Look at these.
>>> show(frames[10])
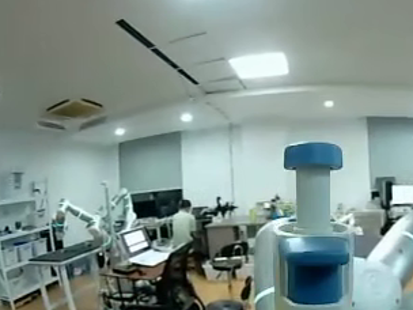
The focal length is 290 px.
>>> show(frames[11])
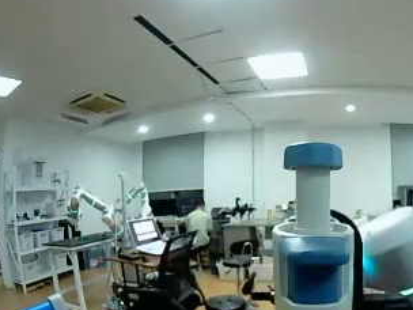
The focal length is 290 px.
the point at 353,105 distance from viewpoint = 13.0ft
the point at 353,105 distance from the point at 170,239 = 11.9ft
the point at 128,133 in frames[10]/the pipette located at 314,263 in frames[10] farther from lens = the point at 128,133 in frames[10]
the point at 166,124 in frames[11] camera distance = 17.6ft
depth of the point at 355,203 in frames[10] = 15.5ft
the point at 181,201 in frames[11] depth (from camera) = 19.7ft
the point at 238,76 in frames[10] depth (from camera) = 11.7ft
